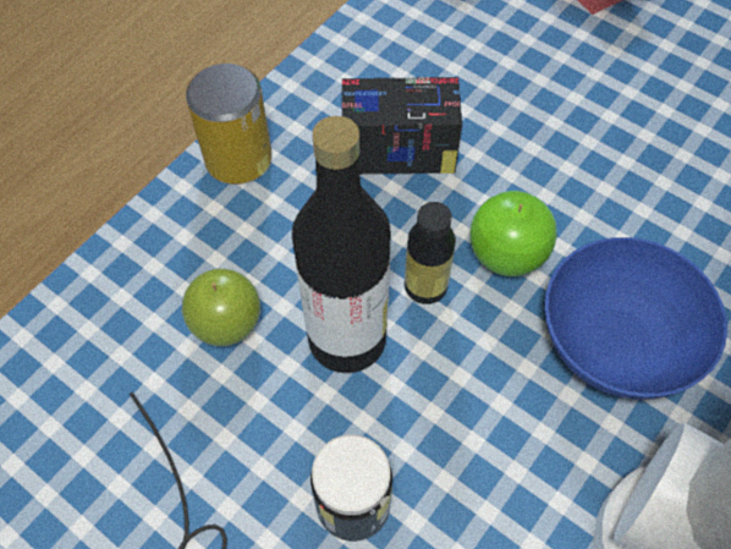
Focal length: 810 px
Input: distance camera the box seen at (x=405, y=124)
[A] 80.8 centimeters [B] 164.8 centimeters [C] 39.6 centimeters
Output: A
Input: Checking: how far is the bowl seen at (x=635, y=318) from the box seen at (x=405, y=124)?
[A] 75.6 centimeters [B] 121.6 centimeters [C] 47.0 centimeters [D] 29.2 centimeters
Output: D
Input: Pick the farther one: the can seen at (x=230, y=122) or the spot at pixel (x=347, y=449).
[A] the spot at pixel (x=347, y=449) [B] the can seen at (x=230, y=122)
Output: B
